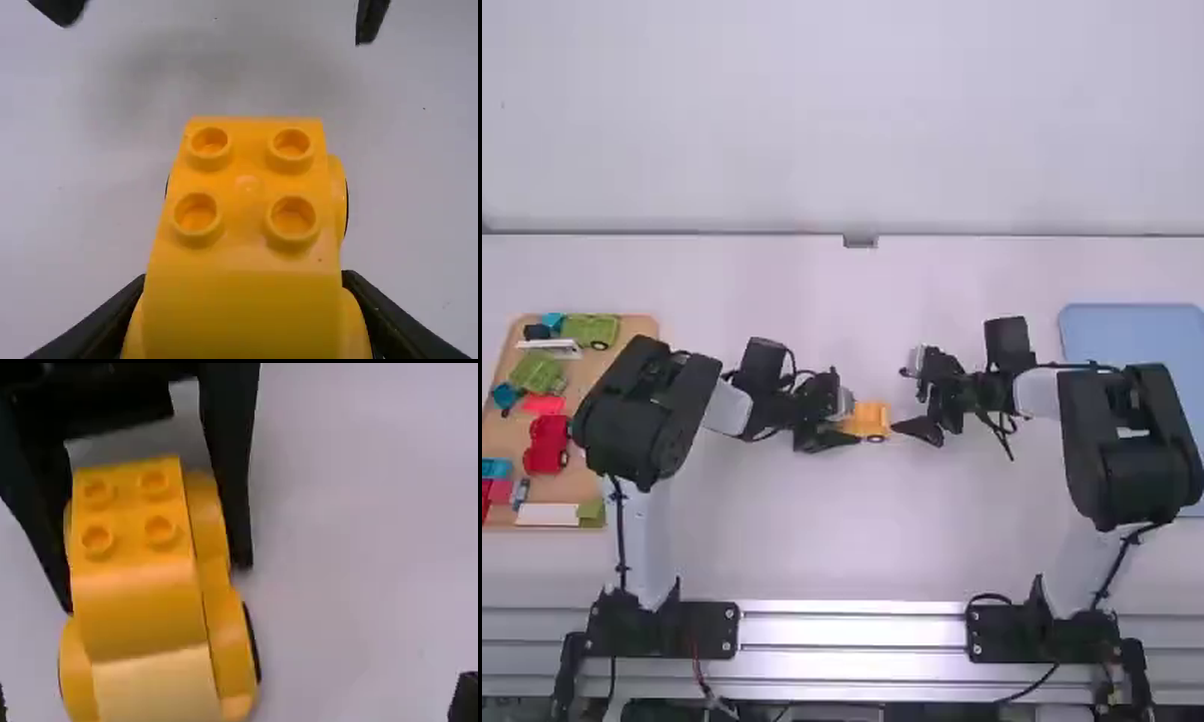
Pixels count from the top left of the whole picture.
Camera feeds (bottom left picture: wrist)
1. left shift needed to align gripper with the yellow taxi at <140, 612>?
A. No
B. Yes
B
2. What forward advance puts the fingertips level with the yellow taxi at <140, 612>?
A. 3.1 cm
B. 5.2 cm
A
